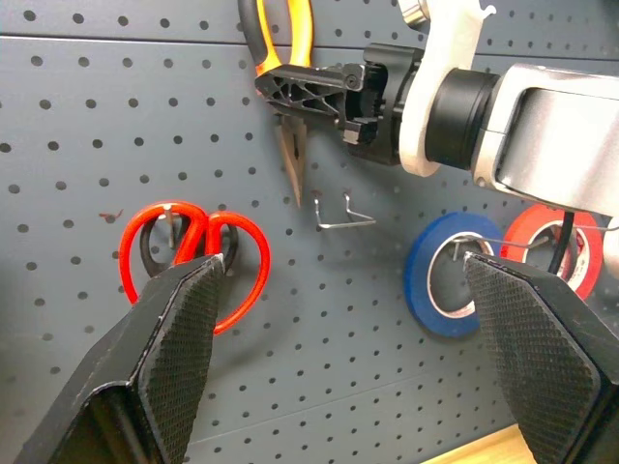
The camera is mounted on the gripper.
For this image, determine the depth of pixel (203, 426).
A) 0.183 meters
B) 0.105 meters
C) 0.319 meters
C)
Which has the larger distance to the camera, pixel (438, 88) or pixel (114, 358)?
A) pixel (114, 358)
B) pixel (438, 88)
B)
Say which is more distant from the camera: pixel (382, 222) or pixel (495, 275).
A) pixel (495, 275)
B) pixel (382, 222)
B)
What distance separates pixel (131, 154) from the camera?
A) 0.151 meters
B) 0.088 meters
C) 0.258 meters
C)
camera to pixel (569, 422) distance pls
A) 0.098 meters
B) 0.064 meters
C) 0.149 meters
B)
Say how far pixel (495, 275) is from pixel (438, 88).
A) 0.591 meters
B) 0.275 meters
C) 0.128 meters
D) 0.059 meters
C)
